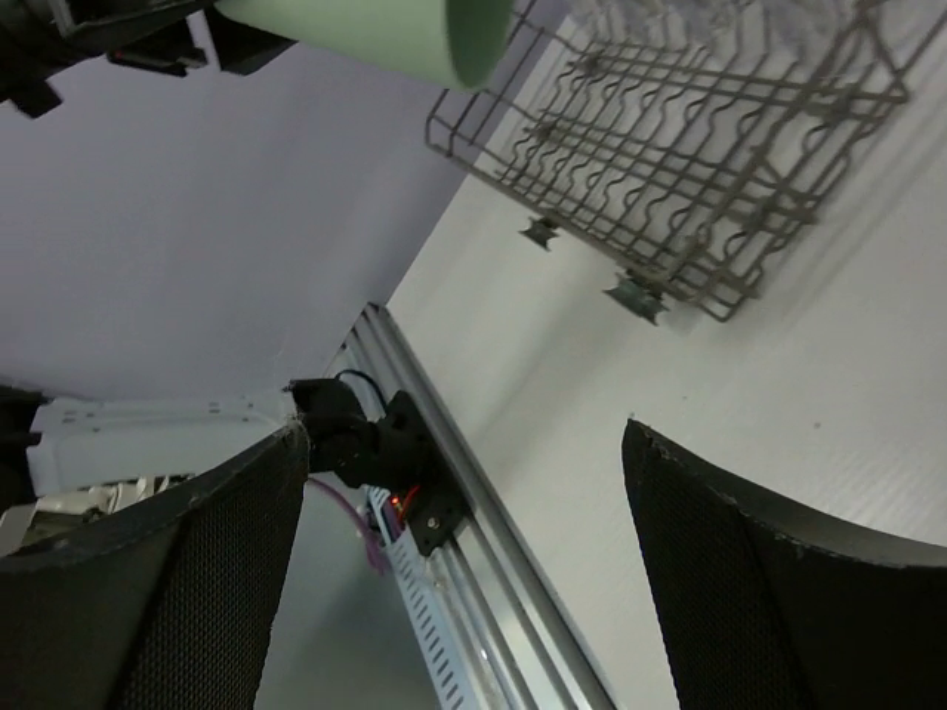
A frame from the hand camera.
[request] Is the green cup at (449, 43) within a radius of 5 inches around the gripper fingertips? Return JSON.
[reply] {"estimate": false}
